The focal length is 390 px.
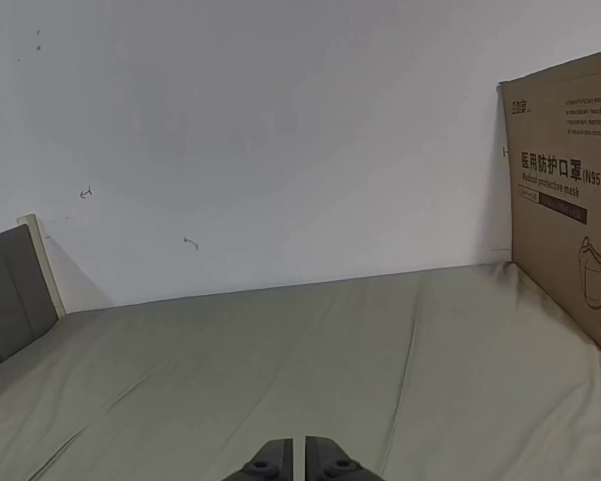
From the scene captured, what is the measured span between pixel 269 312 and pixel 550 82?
0.820 meters

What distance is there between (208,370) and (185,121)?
69.7 cm

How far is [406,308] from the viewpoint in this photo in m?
0.827

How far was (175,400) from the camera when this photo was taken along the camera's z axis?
602 millimetres

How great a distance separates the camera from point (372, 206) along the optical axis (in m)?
1.037

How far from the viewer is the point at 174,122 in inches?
40.92

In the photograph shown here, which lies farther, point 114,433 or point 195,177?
point 195,177

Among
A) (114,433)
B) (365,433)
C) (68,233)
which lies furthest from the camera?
(68,233)

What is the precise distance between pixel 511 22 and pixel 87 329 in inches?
58.84

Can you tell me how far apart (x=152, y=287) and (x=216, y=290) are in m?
0.223

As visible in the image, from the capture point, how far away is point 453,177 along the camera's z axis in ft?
3.256

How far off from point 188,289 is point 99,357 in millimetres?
392

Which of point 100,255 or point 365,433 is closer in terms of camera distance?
point 365,433

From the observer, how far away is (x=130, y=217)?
112.5 centimetres

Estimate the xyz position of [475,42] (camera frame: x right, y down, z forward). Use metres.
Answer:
(0.466, -0.542, 0.892)

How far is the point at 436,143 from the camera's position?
97.6cm

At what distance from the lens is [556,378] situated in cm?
48.3

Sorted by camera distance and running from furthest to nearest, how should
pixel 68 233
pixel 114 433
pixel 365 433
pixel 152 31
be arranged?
pixel 68 233 > pixel 152 31 > pixel 114 433 > pixel 365 433

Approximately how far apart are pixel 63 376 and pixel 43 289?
1.797 feet

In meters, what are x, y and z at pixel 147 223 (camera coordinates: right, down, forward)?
(-0.466, -0.060, 1.122)

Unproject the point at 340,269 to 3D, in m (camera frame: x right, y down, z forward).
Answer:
(0.114, 0.081, 1.089)

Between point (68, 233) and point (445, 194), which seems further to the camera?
point (68, 233)

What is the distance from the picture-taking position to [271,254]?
1.101m
